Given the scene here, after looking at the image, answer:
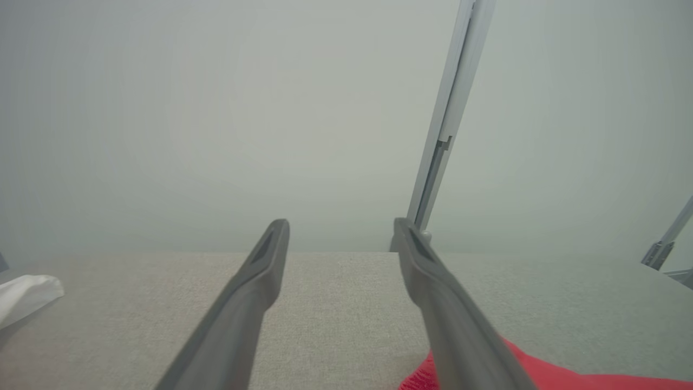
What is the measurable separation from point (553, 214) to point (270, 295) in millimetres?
949

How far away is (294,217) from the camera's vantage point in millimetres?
638

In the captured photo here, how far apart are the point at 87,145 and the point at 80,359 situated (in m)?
0.465

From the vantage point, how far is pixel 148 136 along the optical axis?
503 millimetres

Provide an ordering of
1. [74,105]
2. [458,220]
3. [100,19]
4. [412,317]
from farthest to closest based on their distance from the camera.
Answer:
[458,220], [74,105], [100,19], [412,317]

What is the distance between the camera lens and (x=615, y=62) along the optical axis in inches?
23.25

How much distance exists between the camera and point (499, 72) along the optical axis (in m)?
0.571

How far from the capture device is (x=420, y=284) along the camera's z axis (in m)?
0.080

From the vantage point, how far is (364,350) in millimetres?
243

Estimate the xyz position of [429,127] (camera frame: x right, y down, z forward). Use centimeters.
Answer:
(18.7, -18.3, 60.3)

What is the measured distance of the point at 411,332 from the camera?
268 mm

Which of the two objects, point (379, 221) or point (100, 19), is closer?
point (100, 19)

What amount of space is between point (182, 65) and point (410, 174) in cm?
51.3

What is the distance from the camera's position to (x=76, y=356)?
0.207 meters

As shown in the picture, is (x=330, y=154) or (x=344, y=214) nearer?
(x=330, y=154)

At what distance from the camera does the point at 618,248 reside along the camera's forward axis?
0.895 m

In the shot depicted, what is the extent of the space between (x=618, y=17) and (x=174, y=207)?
1.065m

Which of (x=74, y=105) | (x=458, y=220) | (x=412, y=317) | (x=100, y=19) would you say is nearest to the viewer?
(x=412, y=317)

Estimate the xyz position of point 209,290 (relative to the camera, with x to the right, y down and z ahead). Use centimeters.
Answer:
(-15.3, 9.3, 29.4)

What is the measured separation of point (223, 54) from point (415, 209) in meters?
0.544

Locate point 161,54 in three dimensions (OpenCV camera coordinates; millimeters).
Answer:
(-323, -266, 448)

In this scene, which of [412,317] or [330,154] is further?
[330,154]

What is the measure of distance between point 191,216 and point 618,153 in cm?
112.9
